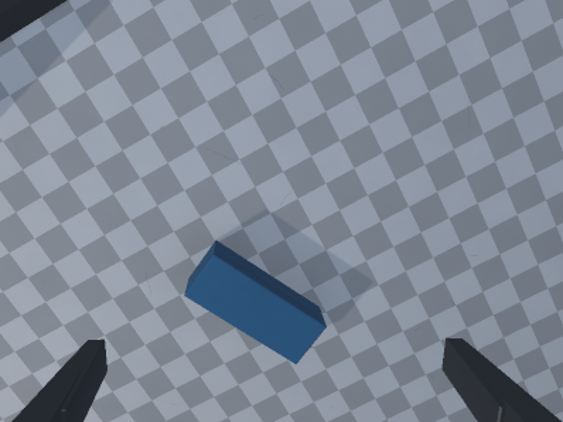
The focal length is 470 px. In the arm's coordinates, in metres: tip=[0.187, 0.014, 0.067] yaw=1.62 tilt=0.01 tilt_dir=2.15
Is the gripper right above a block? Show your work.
Block: pixel (255, 302)
Spot straight below the gripper: (258, 223)
Offset right in the image: about -0.002 m
Offset up in the image: about -0.039 m
Image right, in the arm's axes = (cos(yaw), sin(yaw)) = (cos(1.62), sin(1.62)) = (-0.049, 0.999)
Image up, in the arm's axes = (-sin(yaw), cos(yaw)) = (-0.999, -0.049)
Move = offset right * image right + offset up * image up = -0.002 * (-0.049, 0.999) + (-0.039) * (-0.999, -0.049) = (0.039, 0.000) m
Goal = tip + move = (0.187, 0.014) + (0.039, 0.000) = (0.226, 0.014) m
Length of the move = sqrt(0.039^2 + 0.000^2) = 0.039 m
Lined up (within 0.02 m)? 0.039 >= 0.02, so no
